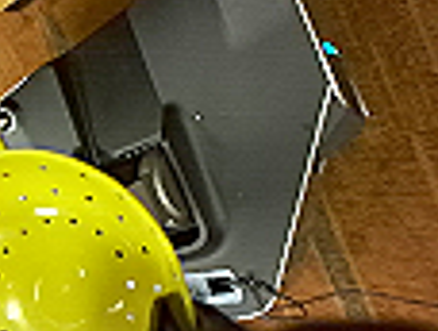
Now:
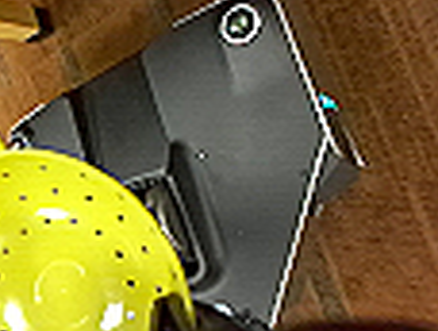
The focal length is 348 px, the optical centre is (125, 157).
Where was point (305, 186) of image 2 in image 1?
[309, 143]
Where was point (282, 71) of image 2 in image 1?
[281, 16]
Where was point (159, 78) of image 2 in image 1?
[148, 37]
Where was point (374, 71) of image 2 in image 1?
[377, 15]
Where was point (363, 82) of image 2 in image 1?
[365, 29]
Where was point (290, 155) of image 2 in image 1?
[291, 110]
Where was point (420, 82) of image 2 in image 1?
[427, 25]
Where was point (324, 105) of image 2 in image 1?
[328, 53]
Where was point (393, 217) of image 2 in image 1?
[397, 169]
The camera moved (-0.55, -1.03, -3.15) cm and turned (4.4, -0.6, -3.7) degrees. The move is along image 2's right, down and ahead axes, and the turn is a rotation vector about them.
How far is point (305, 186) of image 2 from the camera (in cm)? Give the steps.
In image 1: (309, 143)
Lens distortion: small
With the camera's turn undone = (309, 143) rotated by (-4.4, 0.6, 3.7) degrees = (314, 182)
Shift in x = 314 - 305 = 9 px, too small to triangulate
Estimated depth: about 47.6 cm
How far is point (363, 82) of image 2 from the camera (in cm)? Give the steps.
In image 1: (365, 29)
Lens distortion: small
With the camera's turn undone = (365, 29) rotated by (-4.4, 0.6, 3.7) degrees = (372, 73)
Shift in x = 372 - 363 = 9 px, too small to triangulate
Estimated depth: about 66.2 cm
